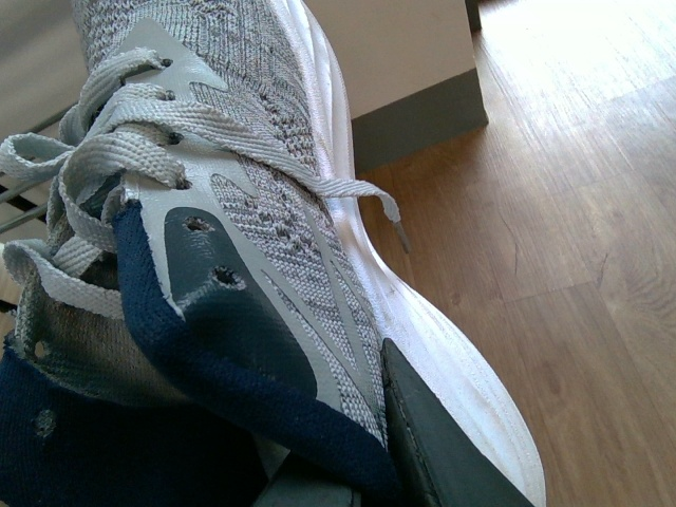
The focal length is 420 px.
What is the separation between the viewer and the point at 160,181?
78 mm

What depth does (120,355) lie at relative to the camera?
0.10 m

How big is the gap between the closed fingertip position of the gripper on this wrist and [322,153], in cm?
6.7

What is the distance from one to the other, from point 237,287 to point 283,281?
13mm

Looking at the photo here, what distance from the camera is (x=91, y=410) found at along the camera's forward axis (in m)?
0.10

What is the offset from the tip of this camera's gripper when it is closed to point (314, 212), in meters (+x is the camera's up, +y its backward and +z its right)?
(0.034, -0.003, -0.014)

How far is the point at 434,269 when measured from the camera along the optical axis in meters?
0.61

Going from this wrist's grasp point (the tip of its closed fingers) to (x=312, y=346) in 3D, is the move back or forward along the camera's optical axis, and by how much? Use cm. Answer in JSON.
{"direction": "back", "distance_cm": 2.8}

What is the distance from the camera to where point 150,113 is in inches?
3.44

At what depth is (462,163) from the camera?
26.30 inches

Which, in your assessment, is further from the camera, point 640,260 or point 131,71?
point 640,260

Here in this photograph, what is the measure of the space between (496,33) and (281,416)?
0.90 m

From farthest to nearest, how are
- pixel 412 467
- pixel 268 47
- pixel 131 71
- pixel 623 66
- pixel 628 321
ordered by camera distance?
pixel 623 66 > pixel 628 321 > pixel 268 47 > pixel 131 71 > pixel 412 467

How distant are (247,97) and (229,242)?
59 mm

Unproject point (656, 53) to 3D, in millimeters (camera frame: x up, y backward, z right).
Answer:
(303, -616, 470)

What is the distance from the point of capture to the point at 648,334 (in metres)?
0.47

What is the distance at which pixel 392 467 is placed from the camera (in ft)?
0.21

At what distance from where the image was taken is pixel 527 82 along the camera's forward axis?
68.9 centimetres

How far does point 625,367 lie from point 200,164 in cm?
53.9

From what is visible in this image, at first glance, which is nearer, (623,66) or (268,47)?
(268,47)

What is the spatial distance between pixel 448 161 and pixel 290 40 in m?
0.57

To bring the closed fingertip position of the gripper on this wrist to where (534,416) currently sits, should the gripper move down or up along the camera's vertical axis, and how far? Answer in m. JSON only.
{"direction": "down", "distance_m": 0.157}

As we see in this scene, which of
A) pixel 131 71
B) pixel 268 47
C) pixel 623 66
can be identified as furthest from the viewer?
pixel 623 66

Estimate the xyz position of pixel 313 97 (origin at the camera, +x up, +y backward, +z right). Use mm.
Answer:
(56, -147, -9)

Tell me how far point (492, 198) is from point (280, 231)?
1.935ft

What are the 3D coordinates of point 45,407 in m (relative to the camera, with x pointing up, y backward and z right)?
(-0.032, -0.091, -0.064)

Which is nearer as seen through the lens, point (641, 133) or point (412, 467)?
point (412, 467)
